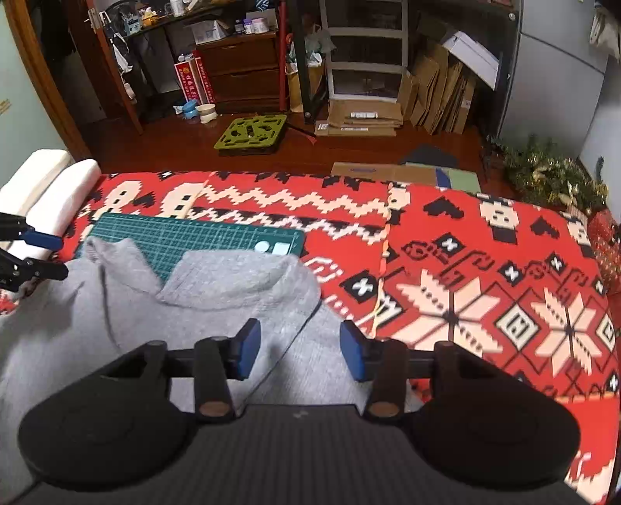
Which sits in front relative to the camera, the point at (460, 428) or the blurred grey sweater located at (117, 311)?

The point at (460, 428).

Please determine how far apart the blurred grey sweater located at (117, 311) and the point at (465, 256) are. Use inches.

13 in.

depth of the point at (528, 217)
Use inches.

10 in.

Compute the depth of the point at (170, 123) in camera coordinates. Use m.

1.66 m.

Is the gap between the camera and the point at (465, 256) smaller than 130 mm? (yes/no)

No.

